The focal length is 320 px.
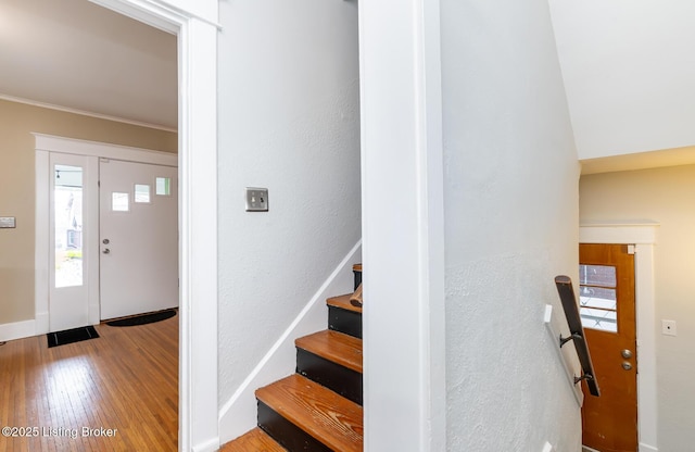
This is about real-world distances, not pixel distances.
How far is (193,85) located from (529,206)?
140 cm

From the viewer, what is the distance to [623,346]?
9.39ft

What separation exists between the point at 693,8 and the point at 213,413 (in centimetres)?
261

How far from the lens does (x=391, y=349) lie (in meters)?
0.72

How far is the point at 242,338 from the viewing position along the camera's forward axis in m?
1.41

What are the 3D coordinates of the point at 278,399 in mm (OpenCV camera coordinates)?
(-297, 745, 1371)

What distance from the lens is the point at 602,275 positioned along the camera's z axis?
2.97 metres

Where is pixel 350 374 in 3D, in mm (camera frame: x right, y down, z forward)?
(11, 624, 1343)

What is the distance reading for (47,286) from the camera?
3355 millimetres

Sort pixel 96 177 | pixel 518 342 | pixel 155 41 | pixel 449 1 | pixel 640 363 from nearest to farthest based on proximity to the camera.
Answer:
pixel 449 1
pixel 518 342
pixel 155 41
pixel 640 363
pixel 96 177

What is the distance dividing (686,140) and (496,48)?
4.54 ft

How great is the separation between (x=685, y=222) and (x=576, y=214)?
1.22 metres

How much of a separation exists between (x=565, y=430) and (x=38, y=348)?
4168 mm

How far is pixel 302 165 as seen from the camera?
1.65 metres

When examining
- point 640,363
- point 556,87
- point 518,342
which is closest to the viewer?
point 518,342

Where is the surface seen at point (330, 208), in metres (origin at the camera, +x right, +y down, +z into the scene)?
(-0.10, -0.10, 1.81)

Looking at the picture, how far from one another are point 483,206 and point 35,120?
4.45 metres

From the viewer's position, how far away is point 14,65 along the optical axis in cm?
255

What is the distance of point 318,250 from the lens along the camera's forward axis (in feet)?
5.73

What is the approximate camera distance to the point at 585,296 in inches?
121

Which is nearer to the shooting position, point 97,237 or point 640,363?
point 640,363

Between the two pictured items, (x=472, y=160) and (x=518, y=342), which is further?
(x=518, y=342)

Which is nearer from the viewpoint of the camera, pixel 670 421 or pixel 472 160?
pixel 472 160
